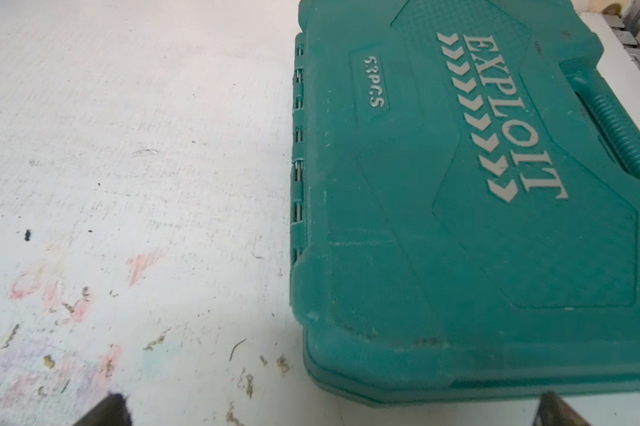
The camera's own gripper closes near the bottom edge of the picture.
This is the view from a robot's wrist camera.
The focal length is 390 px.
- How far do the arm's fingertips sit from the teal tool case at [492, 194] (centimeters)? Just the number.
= 11.4
